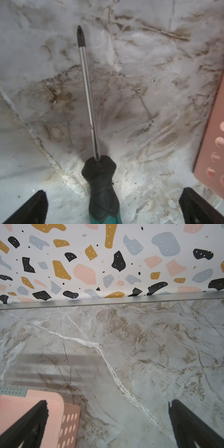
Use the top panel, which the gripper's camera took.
the slim screwdriver at (x=103, y=188) lateral offset from jaws - 0.8 centimetres left
TCP to the slim screwdriver at (x=103, y=188) along tool axis - 1.7 centimetres
